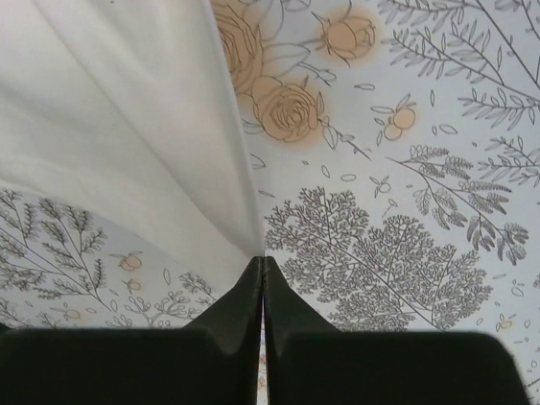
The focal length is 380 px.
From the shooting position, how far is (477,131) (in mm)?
175

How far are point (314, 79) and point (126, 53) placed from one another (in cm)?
7.7

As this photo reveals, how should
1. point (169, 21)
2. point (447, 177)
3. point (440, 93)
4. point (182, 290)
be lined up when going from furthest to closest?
point (182, 290) > point (447, 177) > point (440, 93) > point (169, 21)

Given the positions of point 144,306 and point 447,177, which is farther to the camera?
point 144,306

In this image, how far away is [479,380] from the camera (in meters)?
0.030

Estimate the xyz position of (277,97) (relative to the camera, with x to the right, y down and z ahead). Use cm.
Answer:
(0.3, -4.6, 16.6)

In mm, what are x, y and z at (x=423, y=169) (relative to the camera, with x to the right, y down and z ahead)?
(75, -16, 186)

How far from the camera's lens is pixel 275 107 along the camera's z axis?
169mm

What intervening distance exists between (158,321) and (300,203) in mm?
132

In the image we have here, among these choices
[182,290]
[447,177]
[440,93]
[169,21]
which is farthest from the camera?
[182,290]

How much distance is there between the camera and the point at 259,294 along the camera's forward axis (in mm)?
103

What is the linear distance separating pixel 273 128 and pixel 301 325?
112mm

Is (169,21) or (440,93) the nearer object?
(169,21)

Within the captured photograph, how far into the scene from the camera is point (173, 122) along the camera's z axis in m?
0.163

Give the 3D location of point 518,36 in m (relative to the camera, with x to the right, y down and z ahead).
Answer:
(0.100, -0.066, 0.153)

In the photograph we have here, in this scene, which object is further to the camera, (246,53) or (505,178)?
(505,178)

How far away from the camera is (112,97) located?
0.158m

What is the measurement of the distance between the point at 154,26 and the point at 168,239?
109 mm

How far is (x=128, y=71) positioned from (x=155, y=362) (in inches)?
5.75

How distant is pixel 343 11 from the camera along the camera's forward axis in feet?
0.485

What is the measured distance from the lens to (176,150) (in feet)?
0.554

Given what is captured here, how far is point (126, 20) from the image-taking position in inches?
5.70

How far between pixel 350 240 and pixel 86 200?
14.3 cm
